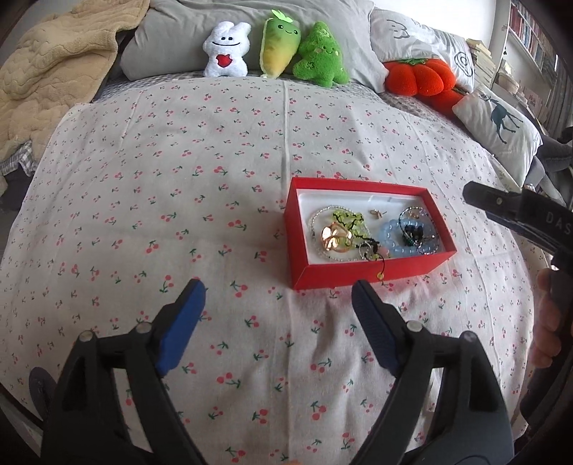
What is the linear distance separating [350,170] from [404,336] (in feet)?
0.866

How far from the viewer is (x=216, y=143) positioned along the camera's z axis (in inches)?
12.06

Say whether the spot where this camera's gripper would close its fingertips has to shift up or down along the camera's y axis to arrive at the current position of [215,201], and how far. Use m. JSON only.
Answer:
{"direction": "up", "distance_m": 0.061}

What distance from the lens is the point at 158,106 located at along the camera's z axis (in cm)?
32.4

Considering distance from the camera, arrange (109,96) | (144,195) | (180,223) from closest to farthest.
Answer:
(180,223)
(144,195)
(109,96)

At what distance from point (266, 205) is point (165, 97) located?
0.309 metres

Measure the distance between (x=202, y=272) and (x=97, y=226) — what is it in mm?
154

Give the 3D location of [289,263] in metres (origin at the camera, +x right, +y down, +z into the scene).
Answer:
(0.012, 0.037, 0.213)

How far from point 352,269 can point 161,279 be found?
16.7 cm

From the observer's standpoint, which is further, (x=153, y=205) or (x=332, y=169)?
(x=332, y=169)

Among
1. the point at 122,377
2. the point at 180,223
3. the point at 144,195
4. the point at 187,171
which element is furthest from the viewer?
the point at 187,171

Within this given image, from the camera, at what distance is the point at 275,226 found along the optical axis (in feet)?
0.770

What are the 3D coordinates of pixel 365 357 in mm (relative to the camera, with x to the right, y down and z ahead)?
(81, 120, 162)

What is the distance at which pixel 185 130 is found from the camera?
31.3 cm

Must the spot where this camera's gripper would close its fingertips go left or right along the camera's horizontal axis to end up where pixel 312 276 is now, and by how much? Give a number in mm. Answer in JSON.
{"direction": "right", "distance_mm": 29}

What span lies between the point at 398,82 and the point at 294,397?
2.924 feet

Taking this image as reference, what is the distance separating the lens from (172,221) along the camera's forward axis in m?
0.217

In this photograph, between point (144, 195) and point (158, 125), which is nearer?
point (144, 195)

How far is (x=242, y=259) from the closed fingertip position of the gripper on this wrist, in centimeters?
8.0

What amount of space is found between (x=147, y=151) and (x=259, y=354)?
1.015 ft

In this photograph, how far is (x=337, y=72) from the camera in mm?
480

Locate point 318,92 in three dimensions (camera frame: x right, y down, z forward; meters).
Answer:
(0.085, -0.272, 0.385)

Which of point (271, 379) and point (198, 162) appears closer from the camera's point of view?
point (271, 379)

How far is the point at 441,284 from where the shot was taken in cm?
21.0

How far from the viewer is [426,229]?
210mm

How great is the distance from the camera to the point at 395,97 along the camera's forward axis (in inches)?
24.16

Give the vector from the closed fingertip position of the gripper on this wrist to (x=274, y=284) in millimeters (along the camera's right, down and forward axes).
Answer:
(-2, 19, 66)
